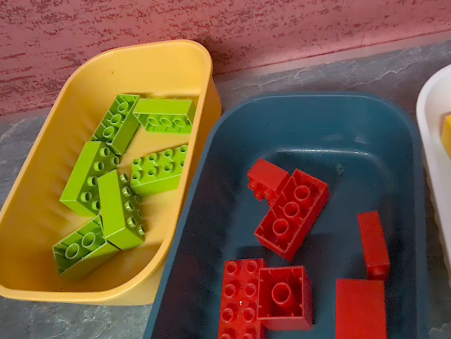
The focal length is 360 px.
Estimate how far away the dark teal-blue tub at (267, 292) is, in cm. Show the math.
Physical size ≈ 16.5 cm
Edges: (158, 292), (427, 292)
Size in the image = 427 − 158 = 269 px
Distance from the camera = focal length × physical size ÷ size in the image = 360 × 16.5 ÷ 269 = 22.1 cm
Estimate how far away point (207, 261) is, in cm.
28.5
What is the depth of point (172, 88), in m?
0.414
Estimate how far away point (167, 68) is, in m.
0.395
